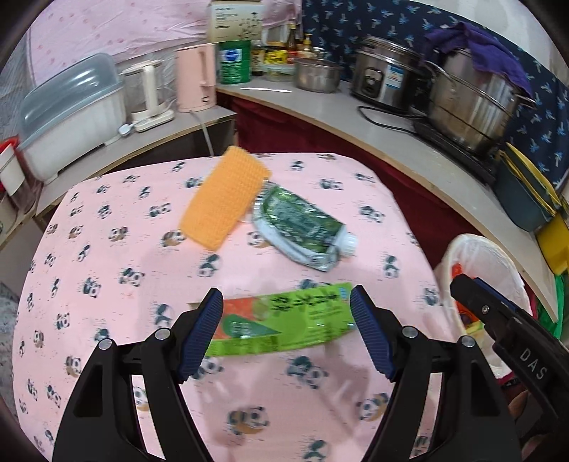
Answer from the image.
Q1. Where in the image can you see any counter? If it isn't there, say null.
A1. [384, 121]

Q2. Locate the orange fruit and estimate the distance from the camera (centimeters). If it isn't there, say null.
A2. null

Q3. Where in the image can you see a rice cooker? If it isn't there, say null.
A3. [388, 78]

